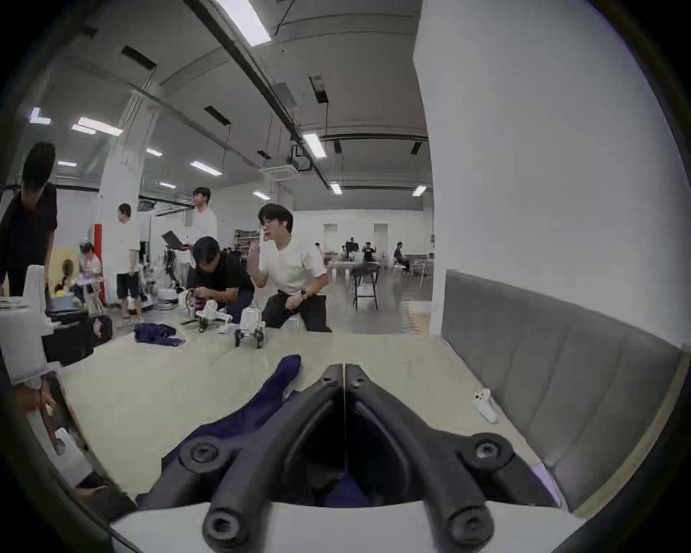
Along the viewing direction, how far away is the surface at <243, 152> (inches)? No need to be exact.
about 265in
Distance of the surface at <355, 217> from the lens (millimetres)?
about 8504mm
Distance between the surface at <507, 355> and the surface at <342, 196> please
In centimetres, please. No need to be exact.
about 888cm
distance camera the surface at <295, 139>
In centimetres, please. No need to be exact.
about 403cm
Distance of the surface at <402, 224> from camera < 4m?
no
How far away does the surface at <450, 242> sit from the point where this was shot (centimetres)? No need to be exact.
about 118cm
